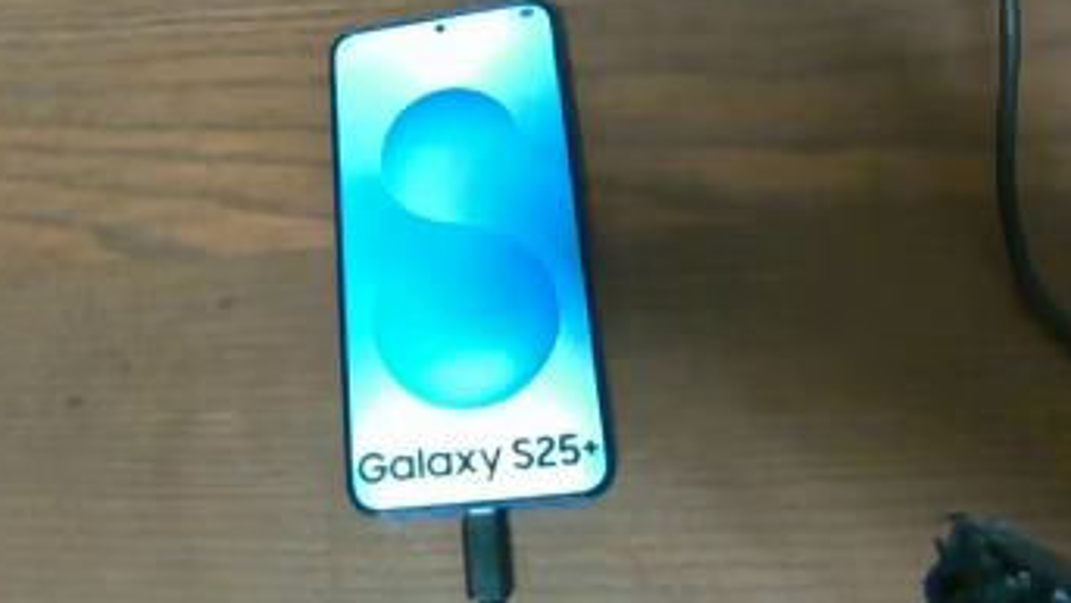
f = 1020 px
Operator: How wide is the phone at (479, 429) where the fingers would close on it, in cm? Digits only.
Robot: 7.4
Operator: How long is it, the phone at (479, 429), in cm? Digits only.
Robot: 15.5
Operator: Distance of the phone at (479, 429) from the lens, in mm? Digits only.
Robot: 286
